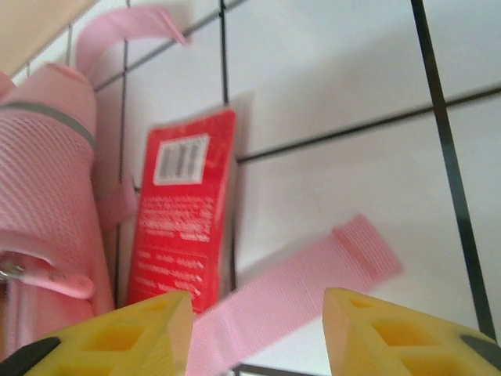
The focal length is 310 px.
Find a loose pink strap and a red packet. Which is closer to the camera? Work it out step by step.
Loose pink strap: at (313, 274), depth ≈ 13.1 cm
Red packet: at (184, 212), depth ≈ 16.7 cm
Comparison: 13.1 < 16.7
Answer: loose pink strap
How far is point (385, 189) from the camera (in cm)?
12.0
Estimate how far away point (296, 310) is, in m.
0.133
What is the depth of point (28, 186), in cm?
14.9
